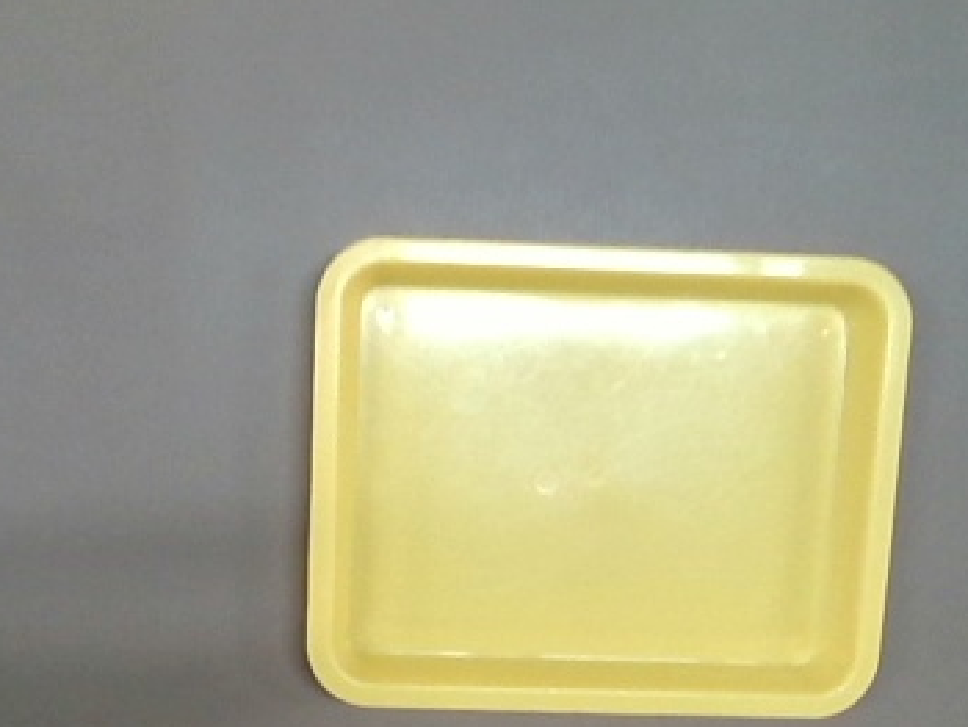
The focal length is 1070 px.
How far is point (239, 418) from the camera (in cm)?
61.7
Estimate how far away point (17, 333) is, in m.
0.609
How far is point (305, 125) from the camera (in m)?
0.597
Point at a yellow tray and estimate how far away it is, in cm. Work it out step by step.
Location: (604, 471)
Edge pixels: (313, 469), (891, 493)
Apparent size = √((891 - 313)² + (493 - 469)²) = 578 px
True size ≈ 32.8 cm
Distance = focal length × true size / apparent size = 1070 × 32.8 / 578 = 60.7 cm
